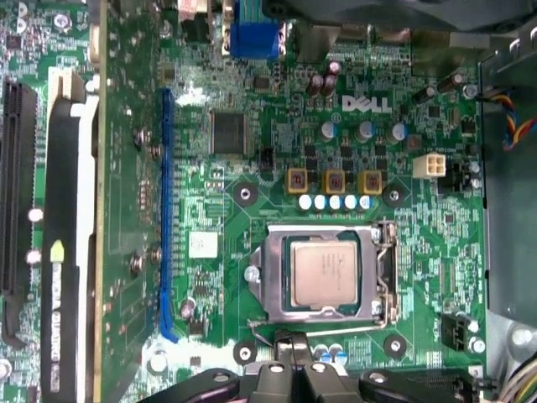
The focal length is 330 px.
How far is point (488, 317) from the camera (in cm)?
18.2
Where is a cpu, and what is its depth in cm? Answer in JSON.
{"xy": [326, 270], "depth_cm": 15.6}
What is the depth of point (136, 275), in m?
0.108
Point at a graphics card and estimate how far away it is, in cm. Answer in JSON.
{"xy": [63, 253], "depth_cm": 8.3}
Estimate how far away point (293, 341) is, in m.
0.144
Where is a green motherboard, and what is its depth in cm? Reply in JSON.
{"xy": [252, 135], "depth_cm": 16.1}
